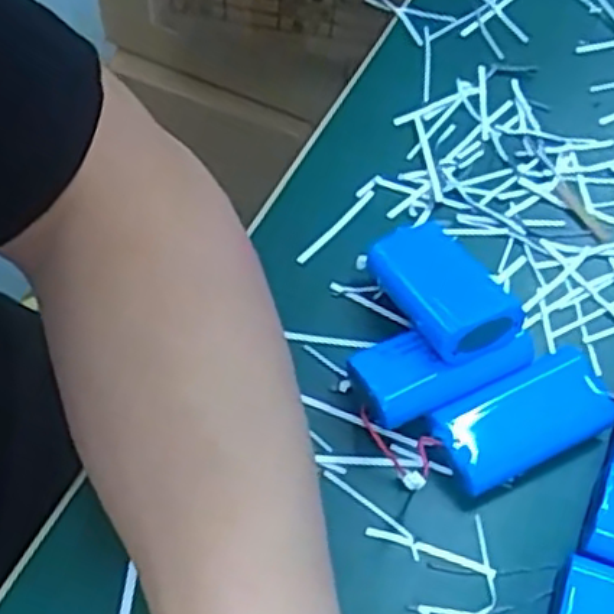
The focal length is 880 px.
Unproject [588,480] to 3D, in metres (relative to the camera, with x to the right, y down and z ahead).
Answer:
(0.111, 0.068, 0.333)

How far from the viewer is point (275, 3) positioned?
2.361 ft

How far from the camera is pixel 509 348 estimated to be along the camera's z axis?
33.6cm

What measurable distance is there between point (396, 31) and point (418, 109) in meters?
0.056

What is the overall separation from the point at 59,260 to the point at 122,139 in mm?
51

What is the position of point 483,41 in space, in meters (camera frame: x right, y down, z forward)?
(0.091, -0.136, 0.453)

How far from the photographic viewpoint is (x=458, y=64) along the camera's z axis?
44.7cm

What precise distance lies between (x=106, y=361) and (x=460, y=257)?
14.7cm

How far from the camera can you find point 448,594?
0.313 meters

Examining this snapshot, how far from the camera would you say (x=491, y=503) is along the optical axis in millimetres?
332

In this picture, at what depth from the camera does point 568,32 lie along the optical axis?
451 millimetres

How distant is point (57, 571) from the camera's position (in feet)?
1.021

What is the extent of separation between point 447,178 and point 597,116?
89mm

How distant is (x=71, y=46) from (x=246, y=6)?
44.3cm

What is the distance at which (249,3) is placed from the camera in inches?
28.56

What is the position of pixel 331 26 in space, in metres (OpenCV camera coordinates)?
(0.022, -0.224, 0.725)

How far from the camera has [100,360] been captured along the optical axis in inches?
11.31

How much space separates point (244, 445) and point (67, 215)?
9.6 centimetres
